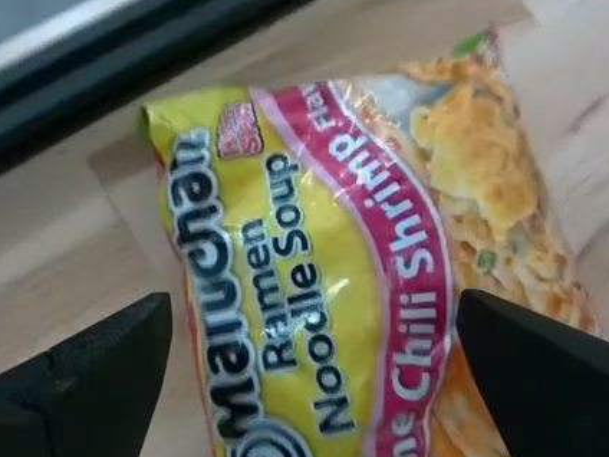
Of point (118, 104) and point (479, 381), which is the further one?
point (118, 104)

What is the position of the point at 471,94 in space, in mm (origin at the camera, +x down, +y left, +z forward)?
(-36, -44, 126)

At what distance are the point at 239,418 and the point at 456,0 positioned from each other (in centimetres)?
16.8

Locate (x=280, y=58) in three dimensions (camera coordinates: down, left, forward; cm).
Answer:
(-6.0, 0.9, 16.4)

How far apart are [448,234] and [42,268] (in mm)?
117

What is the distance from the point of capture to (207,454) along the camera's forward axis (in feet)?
0.44

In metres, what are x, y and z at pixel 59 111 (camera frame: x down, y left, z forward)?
(-0.036, 0.075, 0.136)

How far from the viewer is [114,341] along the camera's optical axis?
77mm

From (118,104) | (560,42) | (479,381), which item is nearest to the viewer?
(479,381)

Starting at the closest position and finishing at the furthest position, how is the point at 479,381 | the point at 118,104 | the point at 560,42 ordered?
the point at 479,381 → the point at 118,104 → the point at 560,42

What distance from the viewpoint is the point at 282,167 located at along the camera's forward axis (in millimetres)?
114

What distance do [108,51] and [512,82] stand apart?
142 mm

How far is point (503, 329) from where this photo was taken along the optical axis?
0.299ft

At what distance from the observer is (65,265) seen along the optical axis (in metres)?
0.14

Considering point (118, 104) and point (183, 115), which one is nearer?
point (183, 115)

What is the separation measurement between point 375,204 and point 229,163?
37 millimetres

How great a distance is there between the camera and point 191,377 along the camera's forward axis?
138 millimetres

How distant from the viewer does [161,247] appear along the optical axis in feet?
0.47

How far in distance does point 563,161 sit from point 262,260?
0.417 feet

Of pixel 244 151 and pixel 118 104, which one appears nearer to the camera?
pixel 244 151

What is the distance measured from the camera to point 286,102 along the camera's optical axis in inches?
4.71

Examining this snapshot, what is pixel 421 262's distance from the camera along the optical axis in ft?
0.36

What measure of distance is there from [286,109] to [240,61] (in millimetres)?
54
